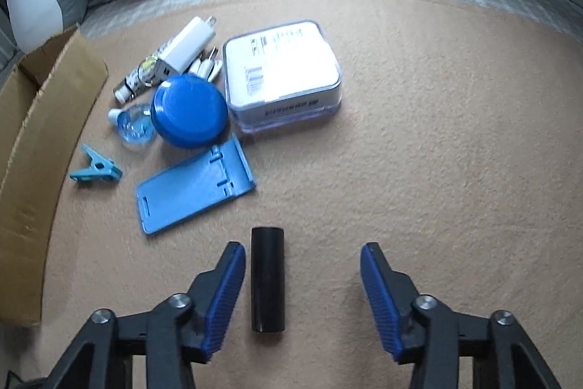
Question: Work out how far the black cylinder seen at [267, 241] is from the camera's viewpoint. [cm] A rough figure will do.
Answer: 13 cm

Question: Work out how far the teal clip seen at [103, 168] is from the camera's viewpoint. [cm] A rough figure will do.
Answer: 16 cm

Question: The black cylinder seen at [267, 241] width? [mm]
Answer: 16 mm

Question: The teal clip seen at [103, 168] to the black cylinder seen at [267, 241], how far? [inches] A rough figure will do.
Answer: 5 in

